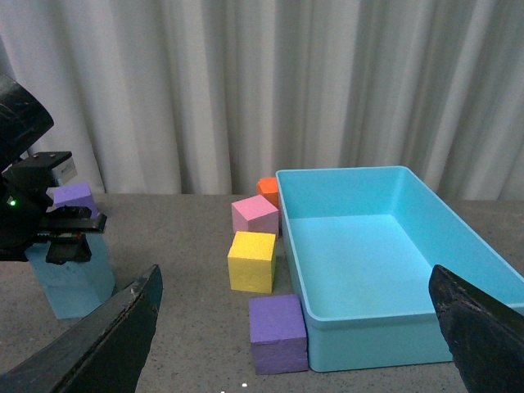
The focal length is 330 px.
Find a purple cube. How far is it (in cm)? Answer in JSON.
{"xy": [277, 329], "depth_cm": 34.0}
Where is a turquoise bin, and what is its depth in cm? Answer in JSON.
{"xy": [366, 231], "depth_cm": 59.2}
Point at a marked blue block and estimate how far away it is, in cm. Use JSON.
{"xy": [75, 286], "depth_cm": 39.9}
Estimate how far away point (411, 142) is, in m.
0.682
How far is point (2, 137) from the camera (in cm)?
24.6
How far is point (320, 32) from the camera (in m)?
0.595
